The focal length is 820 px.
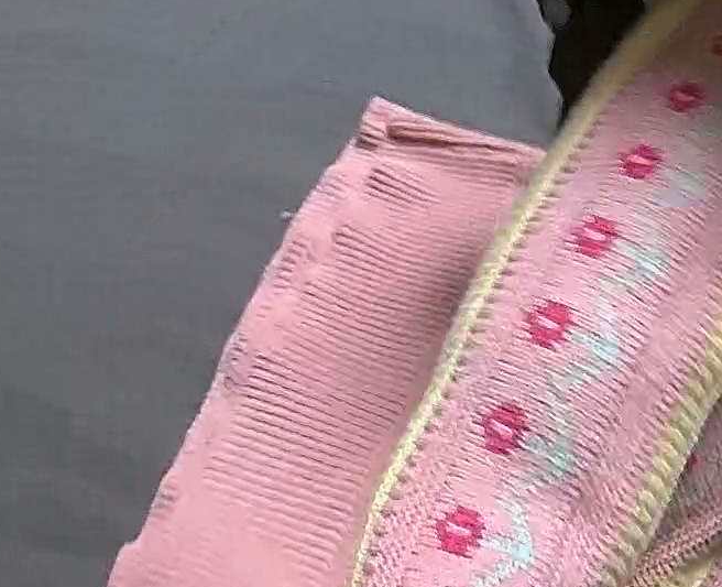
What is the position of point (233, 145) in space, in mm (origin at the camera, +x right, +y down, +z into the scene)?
(-49, -57, 310)

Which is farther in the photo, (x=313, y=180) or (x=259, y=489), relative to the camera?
(x=313, y=180)

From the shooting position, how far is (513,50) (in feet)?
1.121

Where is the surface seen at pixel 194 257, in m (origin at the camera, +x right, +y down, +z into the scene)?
(-0.057, -0.014, 0.281)

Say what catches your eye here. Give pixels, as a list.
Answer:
- garment (535, 401)

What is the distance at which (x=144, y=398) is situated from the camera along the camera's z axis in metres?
0.251

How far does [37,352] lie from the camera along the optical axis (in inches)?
10.31

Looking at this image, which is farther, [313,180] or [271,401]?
[313,180]

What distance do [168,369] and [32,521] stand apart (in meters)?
0.064

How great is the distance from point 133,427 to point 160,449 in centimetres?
1.2

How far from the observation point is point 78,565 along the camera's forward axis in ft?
0.726

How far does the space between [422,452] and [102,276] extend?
7.50 inches

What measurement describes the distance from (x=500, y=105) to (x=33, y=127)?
0.191m

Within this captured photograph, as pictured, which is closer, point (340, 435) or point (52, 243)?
point (340, 435)

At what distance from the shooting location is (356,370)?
0.799ft

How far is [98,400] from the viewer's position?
251 mm

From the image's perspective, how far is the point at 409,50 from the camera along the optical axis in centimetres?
34.1

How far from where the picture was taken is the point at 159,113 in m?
0.323
